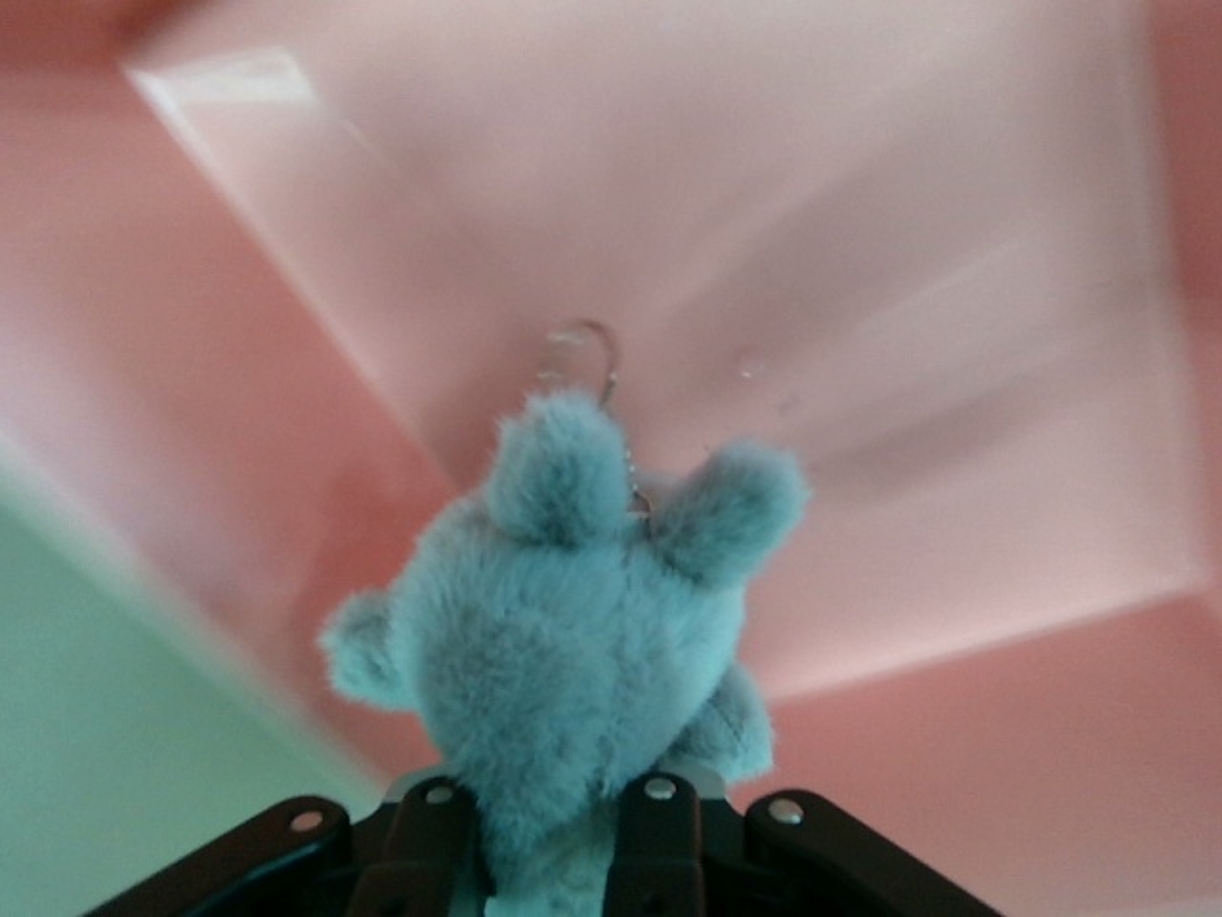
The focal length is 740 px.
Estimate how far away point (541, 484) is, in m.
0.128
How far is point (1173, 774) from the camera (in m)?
0.221
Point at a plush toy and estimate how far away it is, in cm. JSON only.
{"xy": [558, 629], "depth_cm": 12.6}
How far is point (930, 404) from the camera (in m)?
0.222
